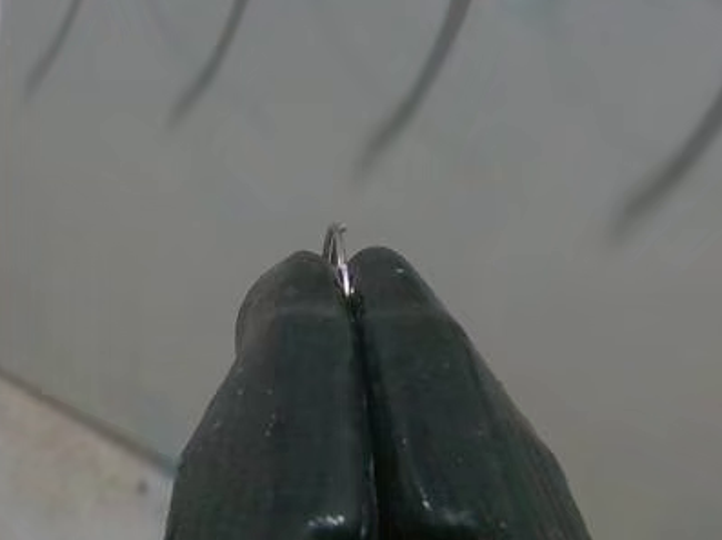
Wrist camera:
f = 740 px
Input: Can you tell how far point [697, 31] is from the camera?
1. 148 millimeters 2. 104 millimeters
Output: 1
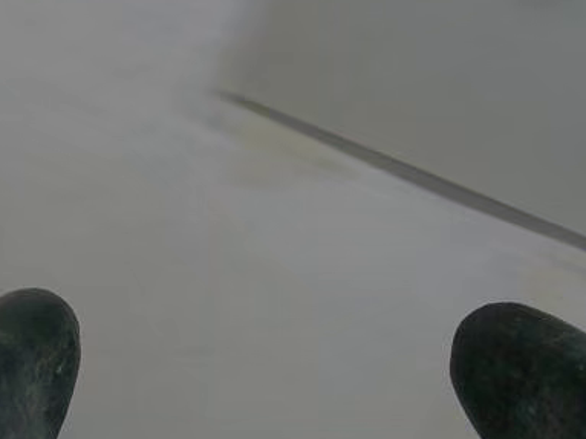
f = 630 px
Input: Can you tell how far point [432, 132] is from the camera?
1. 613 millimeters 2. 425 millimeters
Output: 2
